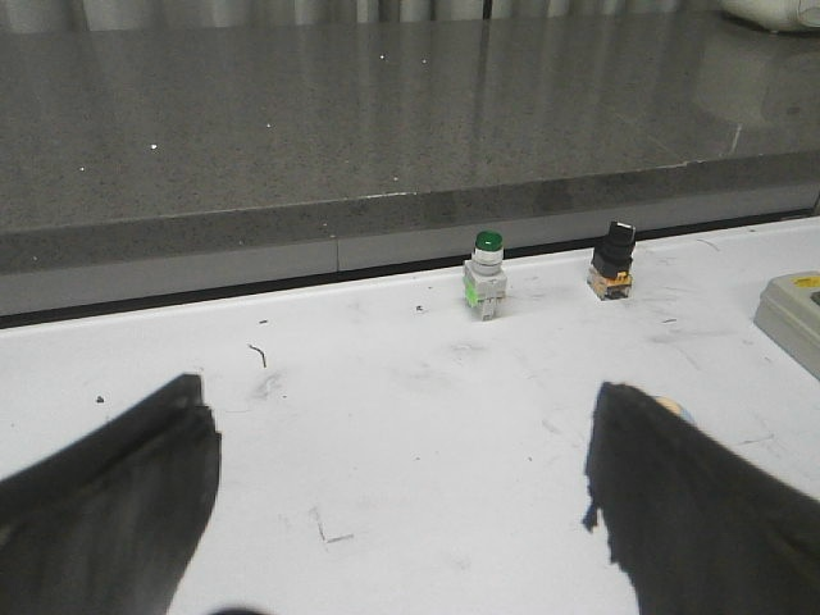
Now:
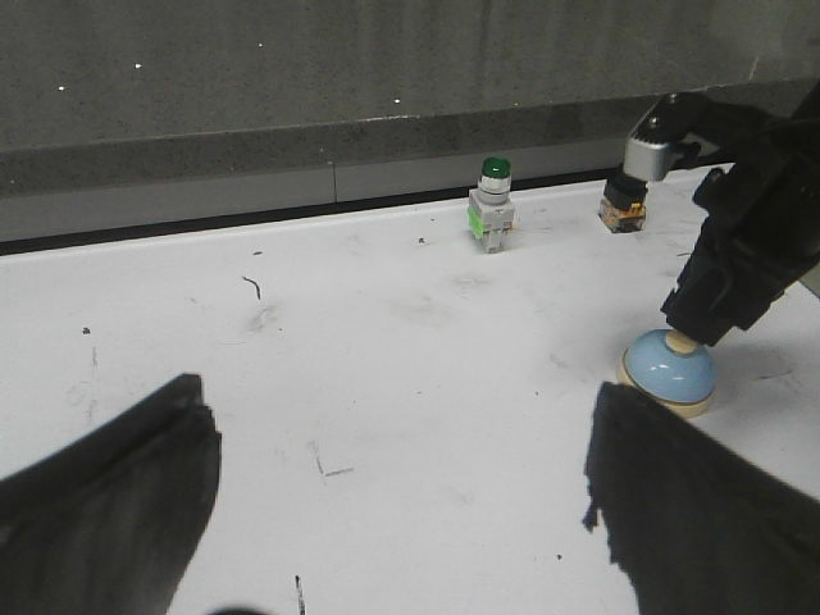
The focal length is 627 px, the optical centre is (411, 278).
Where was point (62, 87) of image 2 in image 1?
[83, 168]
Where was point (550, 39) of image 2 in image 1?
[538, 117]
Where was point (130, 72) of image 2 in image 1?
[146, 153]
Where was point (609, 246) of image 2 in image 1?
[598, 313]
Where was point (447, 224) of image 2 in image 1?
[444, 292]
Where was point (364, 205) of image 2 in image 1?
[365, 274]
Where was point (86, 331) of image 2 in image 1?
[100, 400]
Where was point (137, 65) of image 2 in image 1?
[153, 146]
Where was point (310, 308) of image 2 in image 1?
[313, 375]
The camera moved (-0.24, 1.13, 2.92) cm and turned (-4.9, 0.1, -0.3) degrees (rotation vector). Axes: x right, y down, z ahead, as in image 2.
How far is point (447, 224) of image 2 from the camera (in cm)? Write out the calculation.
In image 1: (444, 292)
Lens distortion: small
With the camera's turn undone = (444, 292) rotated by (4.9, -0.1, 0.3) degrees = (443, 238)
Shift in y = 238 - 224 = 14 px
Pixels from centre = 238 - 278 = -40 px
Depth = (focal length × move down - pixels from centre × move ahead) / shift = (627 × 1.13 - (-40) × 2.92) / 14 = (708.51 - (-116.8)) / 14 = 825.31 / 14 = 59.0 cm
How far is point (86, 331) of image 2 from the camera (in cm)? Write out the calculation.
In image 1: (100, 400)
Lens distortion: small
With the camera's turn undone = (100, 400) rotated by (4.9, -0.1, 0.3) degrees = (102, 344)
Shift in x = 102 - 86 = 16 px
Pixels from centre = 102 - 411 = -309 px
Depth = (focal length × move right - pixels from centre × move ahead) / shift = (627 × (-0.24) - (-309) × 2.92) / 16 = (-150.48 - (-902.28)) / 16 = 751.8 / 16 = 47.0 cm
